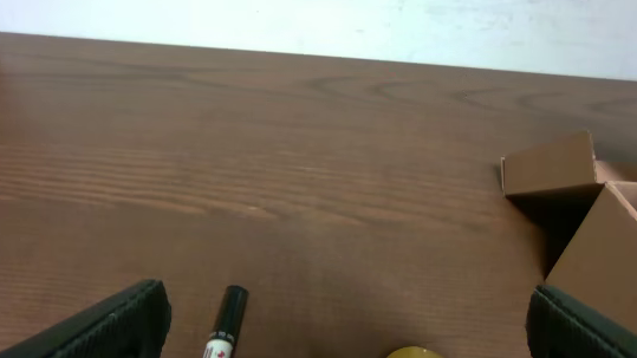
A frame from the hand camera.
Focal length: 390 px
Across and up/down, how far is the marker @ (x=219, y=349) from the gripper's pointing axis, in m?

The gripper should go 0.073 metres left and 0.121 metres down.

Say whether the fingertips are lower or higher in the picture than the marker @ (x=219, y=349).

The fingertips are higher in the picture.

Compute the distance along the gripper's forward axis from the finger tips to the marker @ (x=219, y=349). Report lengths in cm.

About 8.3 centimetres along the axis.

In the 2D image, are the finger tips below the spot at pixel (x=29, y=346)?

No.

